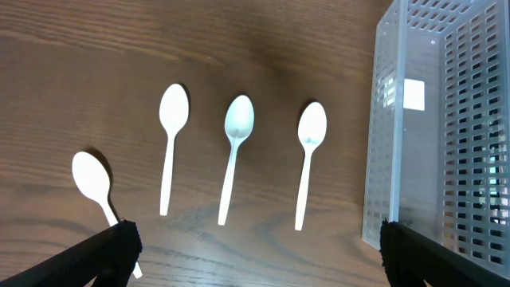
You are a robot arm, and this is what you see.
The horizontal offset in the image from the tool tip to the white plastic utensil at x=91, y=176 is 20.5cm to the left.
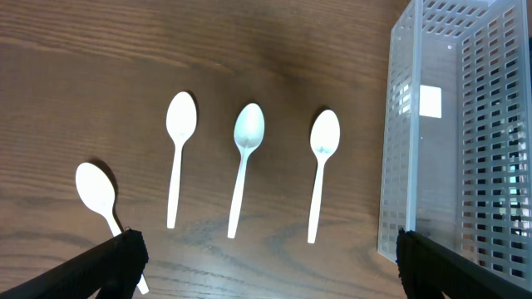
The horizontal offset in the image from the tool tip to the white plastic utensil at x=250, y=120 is 2.2cm to the left.
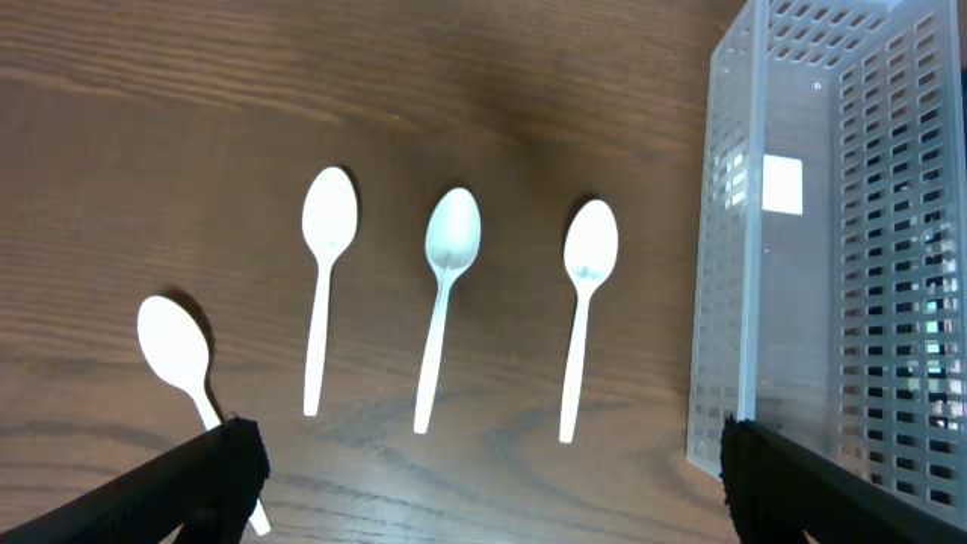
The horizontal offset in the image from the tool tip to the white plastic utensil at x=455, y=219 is 2.2cm to the left.
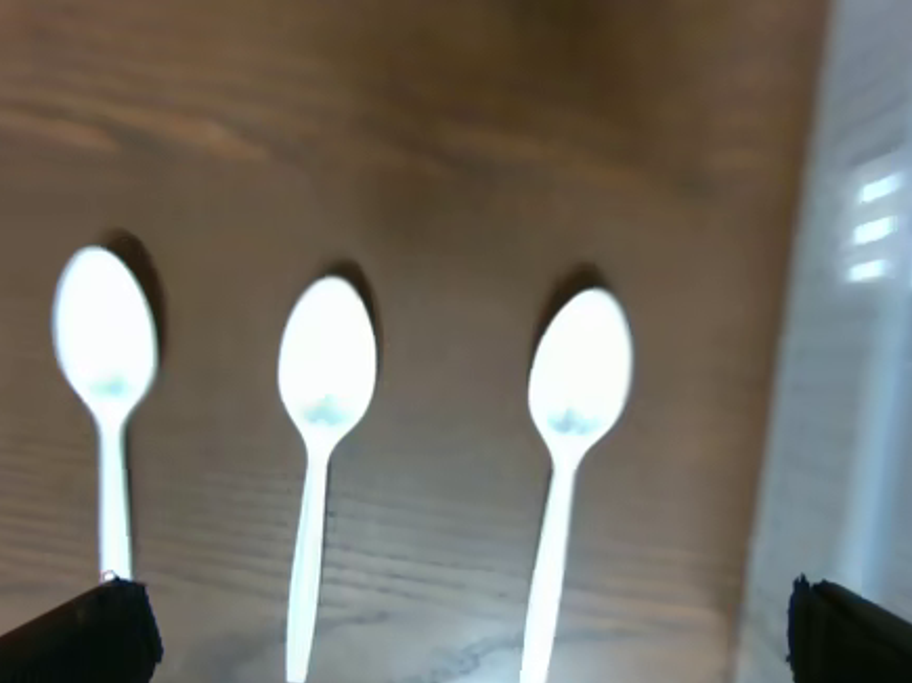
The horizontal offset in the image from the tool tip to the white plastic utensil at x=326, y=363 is 5.2cm to the left.
